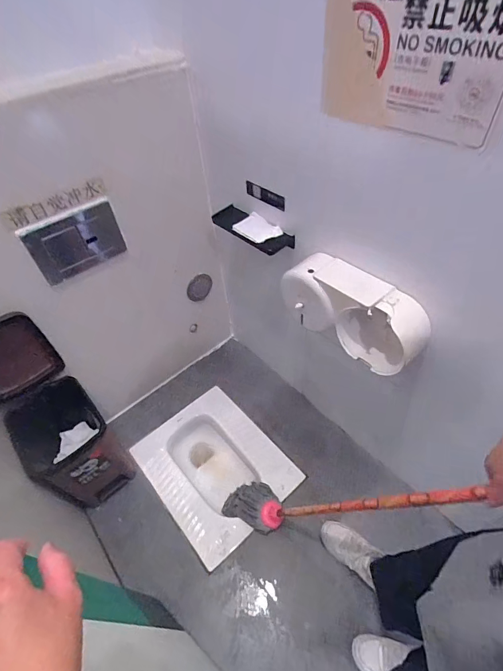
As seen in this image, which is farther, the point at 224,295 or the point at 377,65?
the point at 224,295

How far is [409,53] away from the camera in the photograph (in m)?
0.470

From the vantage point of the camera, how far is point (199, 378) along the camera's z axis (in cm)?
143.2

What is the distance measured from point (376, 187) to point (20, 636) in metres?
0.788

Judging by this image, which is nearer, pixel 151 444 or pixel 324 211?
pixel 324 211

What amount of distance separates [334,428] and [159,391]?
2.246 feet

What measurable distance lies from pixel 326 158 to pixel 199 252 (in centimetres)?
58.9

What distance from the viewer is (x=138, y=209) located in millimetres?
1058

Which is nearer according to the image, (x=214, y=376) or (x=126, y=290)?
(x=126, y=290)

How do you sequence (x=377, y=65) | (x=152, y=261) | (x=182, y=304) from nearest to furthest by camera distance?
(x=377, y=65) → (x=152, y=261) → (x=182, y=304)

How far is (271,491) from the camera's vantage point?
44.64 inches

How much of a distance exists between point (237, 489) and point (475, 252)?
99.9 cm

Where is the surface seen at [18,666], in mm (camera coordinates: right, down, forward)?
(-127, 180, 189)

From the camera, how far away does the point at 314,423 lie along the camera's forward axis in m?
1.286

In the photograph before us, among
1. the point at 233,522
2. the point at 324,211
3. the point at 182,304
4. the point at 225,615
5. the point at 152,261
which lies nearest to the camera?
the point at 324,211

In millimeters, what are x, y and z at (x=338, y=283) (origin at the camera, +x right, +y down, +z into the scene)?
(190, -114, 755)

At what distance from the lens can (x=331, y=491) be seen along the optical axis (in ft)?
3.748

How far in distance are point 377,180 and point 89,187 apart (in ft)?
2.158

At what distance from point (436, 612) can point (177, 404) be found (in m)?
1.127

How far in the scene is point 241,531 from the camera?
106.3 cm

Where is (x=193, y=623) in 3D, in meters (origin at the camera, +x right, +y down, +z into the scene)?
(-0.153, 0.758, 0.912)

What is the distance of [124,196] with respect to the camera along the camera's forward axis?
3.385ft

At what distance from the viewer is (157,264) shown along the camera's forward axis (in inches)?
47.42
